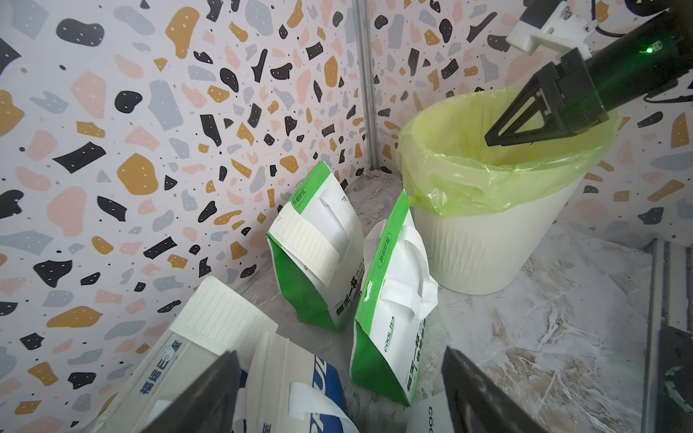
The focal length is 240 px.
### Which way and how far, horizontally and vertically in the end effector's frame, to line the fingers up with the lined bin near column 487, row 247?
right by 22.9 centimeters and down by 11.3 centimeters

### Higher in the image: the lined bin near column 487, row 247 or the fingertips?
the lined bin near column 487, row 247

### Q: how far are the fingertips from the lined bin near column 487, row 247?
36.7 centimeters

